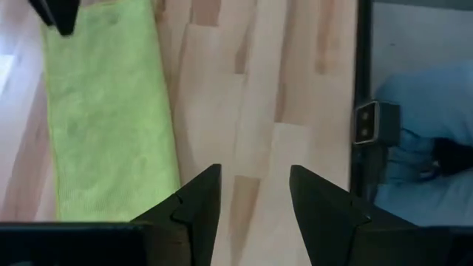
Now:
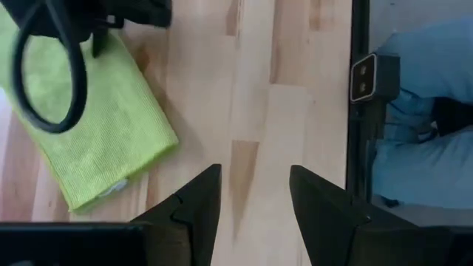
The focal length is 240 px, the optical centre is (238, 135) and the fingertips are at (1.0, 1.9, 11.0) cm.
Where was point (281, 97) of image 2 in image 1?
[285, 136]
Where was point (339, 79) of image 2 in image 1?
[342, 119]
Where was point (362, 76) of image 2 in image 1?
[364, 121]
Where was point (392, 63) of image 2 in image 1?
[393, 110]
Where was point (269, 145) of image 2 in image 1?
[271, 182]
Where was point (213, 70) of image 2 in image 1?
[220, 106]
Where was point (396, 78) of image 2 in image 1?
[397, 125]
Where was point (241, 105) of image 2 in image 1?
[245, 141]
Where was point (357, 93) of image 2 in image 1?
[359, 136]
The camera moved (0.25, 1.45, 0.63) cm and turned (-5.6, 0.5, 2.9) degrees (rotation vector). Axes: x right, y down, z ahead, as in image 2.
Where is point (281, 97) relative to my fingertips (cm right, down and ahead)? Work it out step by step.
Same point in image 1: (285, 136)
Lens distortion: small
Corrected for the turn = (285, 136) rotated by (5.6, -0.5, -2.9) degrees = (282, 110)
Shift in y = 110 - 97 = 13 px
Pixels from centre = 110 - 135 = -25 px
Depth = (focal length * move down - pixels from centre * move ahead) / shift = (240 * 1.45 - (-25) * 0.63) / 13 = (348 - (-15.75)) / 13 = 363.75 / 13 = 28.0 cm
Right of the camera = (x - centre x) * depth / focal length = (281 - 238) * 28.0 / 240 = 5.0 cm
Down from the camera = (y - centre y) * depth / focal length = (97 - 135) * 28.0 / 240 = -4.4 cm
From the fingertips = (right, down, depth) - fingertips = (5.0, -4.4, 28.0) - (1.0, 1.9, 11.0) = (4.0, -6.3, 17.0) cm
Between the fingers? no
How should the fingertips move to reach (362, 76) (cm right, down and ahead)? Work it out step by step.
Same point in image 1: (364, 121)
Lens distortion: small
Corrected for the turn = (364, 121) rotated by (5.6, -0.5, -2.9) degrees = (361, 91)
Shift in y = 91 - 76 = 15 px
Pixels from centre = 91 - 135 = -44 px
Depth = (focal length * move down - pixels from centre * move ahead) / shift = (240 * 1.45 - (-44) * 0.63) / 15 = (348 - (-27.72)) / 15 = 375.72 / 15 = 25.0 cm
Right of the camera = (x - centre x) * depth / focal length = (362 - 238) * 25.0 / 240 = 12.9 cm
Down from the camera = (y - centre y) * depth / focal length = (76 - 135) * 25.0 / 240 = -6.1 cm
From the fingertips = (right, down, depth) - fingertips = (12.9, -6.1, 25.0) - (1.0, 1.9, 11.0) = (11.9, -8.0, 14.0) cm
Between the fingers? no
